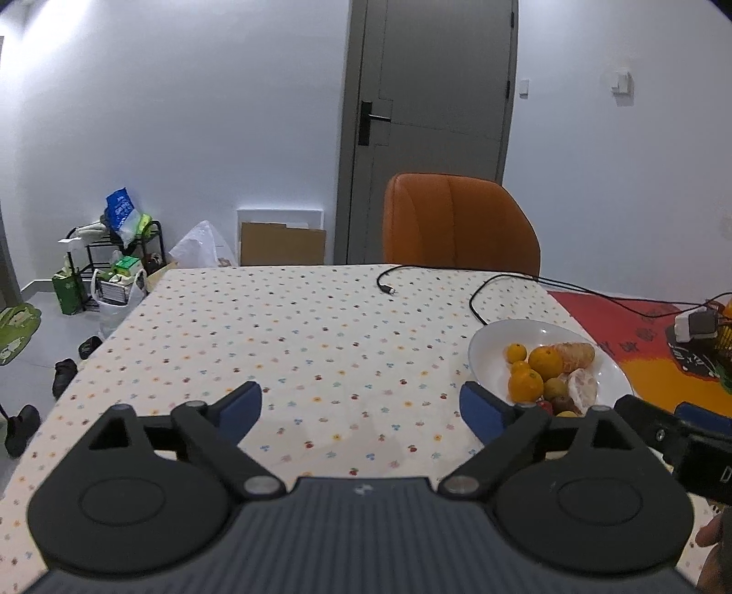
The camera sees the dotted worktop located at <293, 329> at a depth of 42.0 cm.
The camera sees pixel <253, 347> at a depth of 38.6 cm.
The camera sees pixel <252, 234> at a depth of 168.6 cm.
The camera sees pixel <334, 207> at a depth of 171.3 cm.
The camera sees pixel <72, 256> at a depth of 150.8 cm.
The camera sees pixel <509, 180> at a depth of 162.3 cm.
